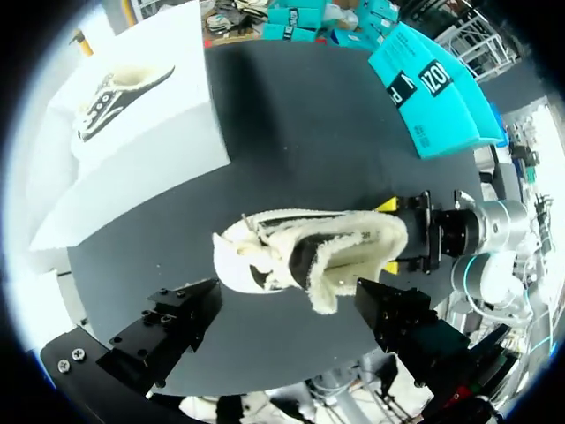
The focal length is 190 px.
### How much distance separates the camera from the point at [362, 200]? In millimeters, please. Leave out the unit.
285

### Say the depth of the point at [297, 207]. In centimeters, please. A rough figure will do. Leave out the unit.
26

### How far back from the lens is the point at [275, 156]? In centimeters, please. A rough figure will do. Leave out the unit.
26

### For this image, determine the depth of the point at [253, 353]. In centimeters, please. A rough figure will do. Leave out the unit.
24

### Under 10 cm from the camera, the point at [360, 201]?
no

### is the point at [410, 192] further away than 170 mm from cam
yes

